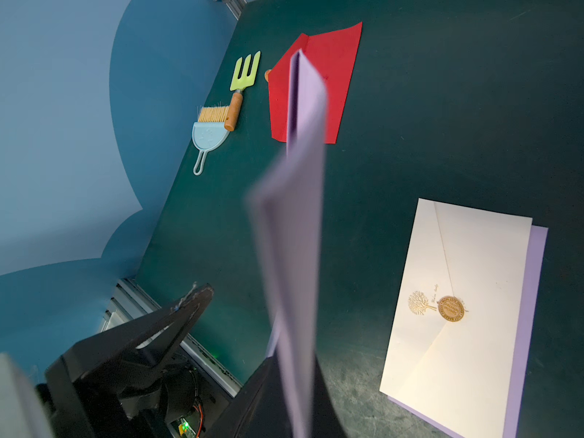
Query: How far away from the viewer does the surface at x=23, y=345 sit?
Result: 48.1 centimetres or so.
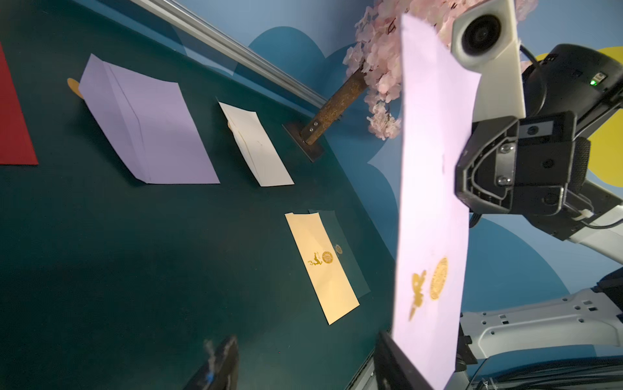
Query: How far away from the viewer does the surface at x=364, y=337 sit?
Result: 43.6 centimetres or so.
